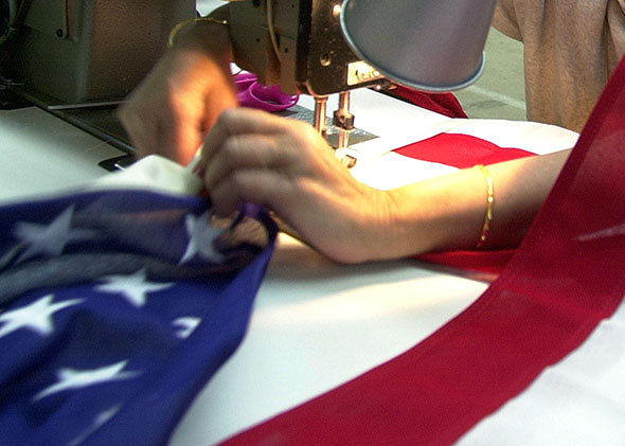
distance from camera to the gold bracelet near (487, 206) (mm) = 863
